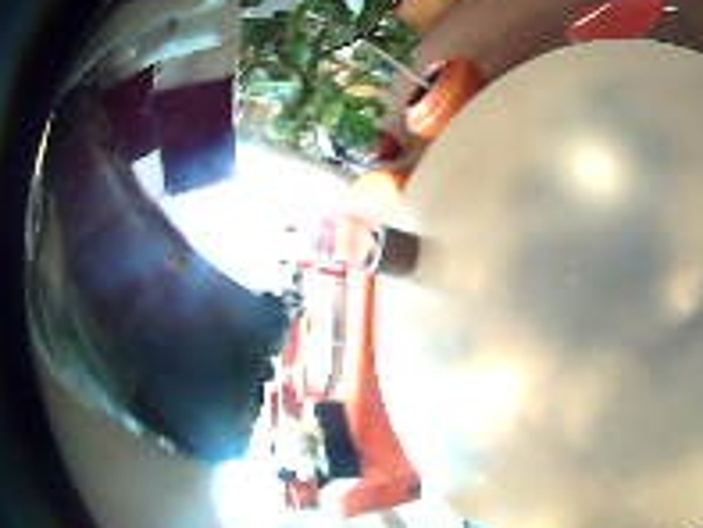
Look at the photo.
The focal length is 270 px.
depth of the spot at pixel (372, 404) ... 43.9 inches
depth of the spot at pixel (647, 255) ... 6.0 inches
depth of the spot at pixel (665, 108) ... 5.3 inches
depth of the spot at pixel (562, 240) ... 10.4 inches
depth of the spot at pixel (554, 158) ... 11.8 inches
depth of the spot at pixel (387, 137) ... 128.6 inches
